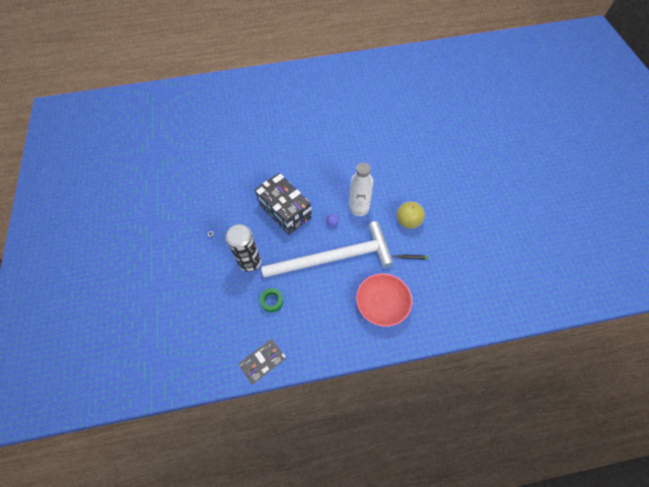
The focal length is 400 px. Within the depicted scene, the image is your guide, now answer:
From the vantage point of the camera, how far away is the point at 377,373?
56.34 inches

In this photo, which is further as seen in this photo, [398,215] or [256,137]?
[256,137]

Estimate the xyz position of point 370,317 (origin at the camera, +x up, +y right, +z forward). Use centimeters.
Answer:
(-15.7, 9.8, 85.6)

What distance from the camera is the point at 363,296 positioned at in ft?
2.88

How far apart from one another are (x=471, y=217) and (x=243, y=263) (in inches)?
21.83

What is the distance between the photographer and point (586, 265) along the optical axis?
0.92m

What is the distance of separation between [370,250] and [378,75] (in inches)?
23.76

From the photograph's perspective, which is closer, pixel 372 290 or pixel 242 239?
pixel 242 239

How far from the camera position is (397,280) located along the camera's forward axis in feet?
2.88

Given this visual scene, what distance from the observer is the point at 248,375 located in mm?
815

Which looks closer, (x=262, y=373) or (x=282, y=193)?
(x=262, y=373)

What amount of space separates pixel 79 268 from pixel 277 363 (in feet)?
1.71

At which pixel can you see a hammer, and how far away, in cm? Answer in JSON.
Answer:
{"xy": [337, 255], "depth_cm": 91.2}

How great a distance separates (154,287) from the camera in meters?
0.91

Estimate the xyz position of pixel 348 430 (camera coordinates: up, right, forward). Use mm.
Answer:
(-628, 80, 1347)

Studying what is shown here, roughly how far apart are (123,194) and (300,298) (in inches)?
21.40

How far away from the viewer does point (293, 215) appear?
2.992 feet

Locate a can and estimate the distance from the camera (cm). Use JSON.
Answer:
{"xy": [243, 248], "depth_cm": 81.6}

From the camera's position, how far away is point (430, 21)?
92.14 inches

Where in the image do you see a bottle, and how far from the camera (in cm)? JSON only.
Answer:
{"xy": [361, 190], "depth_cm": 89.0}
